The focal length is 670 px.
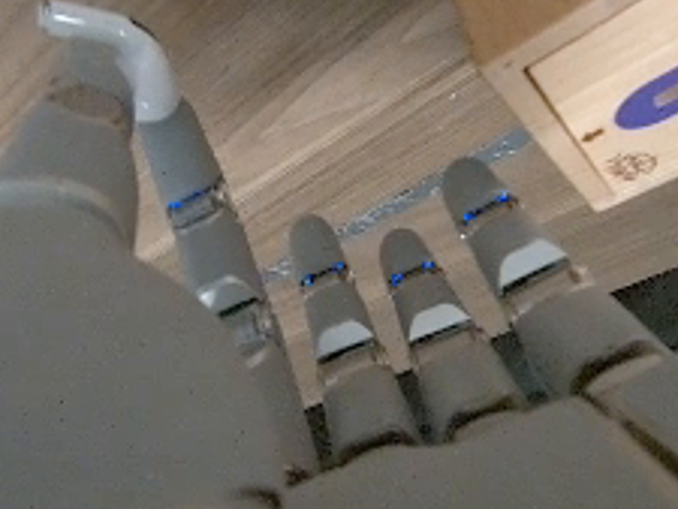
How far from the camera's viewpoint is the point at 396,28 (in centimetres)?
26.1

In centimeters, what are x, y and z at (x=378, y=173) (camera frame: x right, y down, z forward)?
(1.7, -3.7, 34.2)

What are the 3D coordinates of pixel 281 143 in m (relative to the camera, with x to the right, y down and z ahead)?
(-0.028, -0.046, 0.302)

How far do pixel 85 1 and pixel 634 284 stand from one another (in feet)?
1.602

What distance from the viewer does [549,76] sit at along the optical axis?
15.5 cm

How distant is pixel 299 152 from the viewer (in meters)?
0.311

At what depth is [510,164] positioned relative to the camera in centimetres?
36.5

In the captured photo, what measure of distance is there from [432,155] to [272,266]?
116mm

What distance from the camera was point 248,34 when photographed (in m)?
0.244

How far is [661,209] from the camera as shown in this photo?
0.458 m

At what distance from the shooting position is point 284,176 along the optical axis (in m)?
0.325

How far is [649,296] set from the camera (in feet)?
1.862

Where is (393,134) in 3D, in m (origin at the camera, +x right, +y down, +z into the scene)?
(0.022, -0.050, 0.317)

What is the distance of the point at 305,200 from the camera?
0.348 m
